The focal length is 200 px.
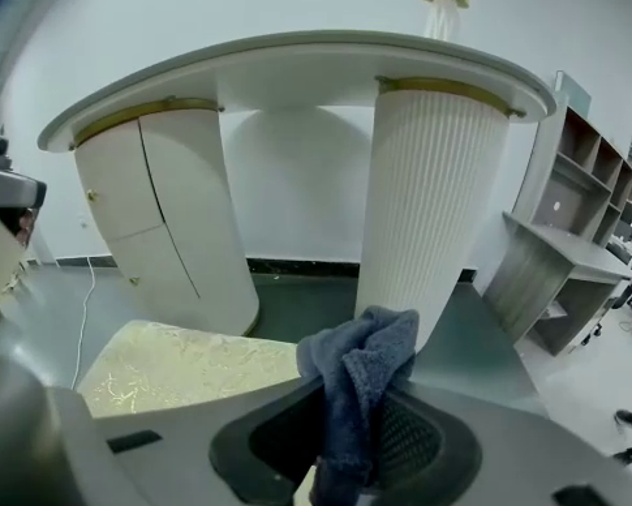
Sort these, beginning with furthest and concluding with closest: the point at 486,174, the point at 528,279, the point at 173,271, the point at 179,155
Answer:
1. the point at 528,279
2. the point at 173,271
3. the point at 179,155
4. the point at 486,174

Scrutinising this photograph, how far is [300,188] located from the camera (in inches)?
32.29

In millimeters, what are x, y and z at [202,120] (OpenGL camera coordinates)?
(-272, 315, -410)

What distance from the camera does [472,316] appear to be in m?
0.708

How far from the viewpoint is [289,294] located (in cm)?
92.3

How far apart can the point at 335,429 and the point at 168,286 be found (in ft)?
1.807

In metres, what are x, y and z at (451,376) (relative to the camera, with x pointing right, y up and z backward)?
(0.462, -0.420, -0.498)

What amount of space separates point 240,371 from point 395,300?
0.402 metres

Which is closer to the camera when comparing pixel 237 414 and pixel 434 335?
pixel 237 414

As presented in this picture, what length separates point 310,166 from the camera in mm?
770

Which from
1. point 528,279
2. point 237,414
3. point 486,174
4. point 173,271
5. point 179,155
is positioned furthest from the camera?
point 528,279

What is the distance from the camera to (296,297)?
90.2 cm

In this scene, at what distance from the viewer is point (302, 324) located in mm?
769

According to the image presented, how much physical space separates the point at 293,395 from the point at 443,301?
507 mm

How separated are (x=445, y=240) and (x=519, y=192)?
0.792m

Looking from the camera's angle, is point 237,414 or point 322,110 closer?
point 237,414

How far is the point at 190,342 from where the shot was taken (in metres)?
0.199

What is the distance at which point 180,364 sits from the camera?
17.1 centimetres

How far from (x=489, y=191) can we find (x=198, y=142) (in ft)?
2.072

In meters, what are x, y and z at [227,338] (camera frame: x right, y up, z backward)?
(-0.105, -0.095, -0.209)

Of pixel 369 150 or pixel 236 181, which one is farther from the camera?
pixel 236 181

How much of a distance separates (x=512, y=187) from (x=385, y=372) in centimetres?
108.5

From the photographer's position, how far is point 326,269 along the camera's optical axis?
99.6 cm
